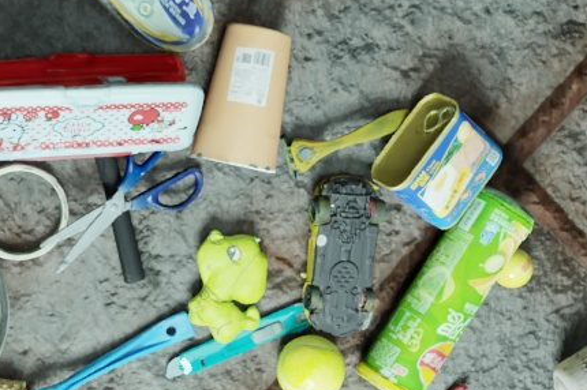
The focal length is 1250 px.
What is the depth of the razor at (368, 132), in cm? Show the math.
Opposite edges: (286, 162), (406, 110)
True size parallel to the image plane ≈ 12.2 cm
Apparent size = sqrt((406 - 286)^2 + (162 - 110)^2) = 131 px
Distance = focal length * true size / apparent size = 1250 * 12.2 / 131 = 116.4 cm
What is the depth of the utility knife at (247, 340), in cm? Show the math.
Opposite edges: (165, 370), (308, 313)
True size parallel to the image plane ≈ 14.7 cm
Apparent size = sqrt((308 - 165)^2 + (370 - 313)^2) = 154 px
Distance = focal length * true size / apparent size = 1250 * 14.7 / 154 = 119.3 cm
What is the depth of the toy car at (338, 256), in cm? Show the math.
Opposite edges: (350, 174), (333, 336)
True size parallel to the image plane ≈ 15.5 cm
Apparent size = sqrt((350 - 333)^2 + (336 - 174)^2) = 163 px
Distance = focal length * true size / apparent size = 1250 * 15.5 / 163 = 118.9 cm
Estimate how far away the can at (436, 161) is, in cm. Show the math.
Opposite edges: (468, 116), (404, 204)
True size parallel to the image plane ≈ 10.3 cm
Apparent size = sqrt((468 - 404)^2 + (204 - 116)^2) = 109 px
Distance = focal length * true size / apparent size = 1250 * 10.3 / 109 = 118.1 cm
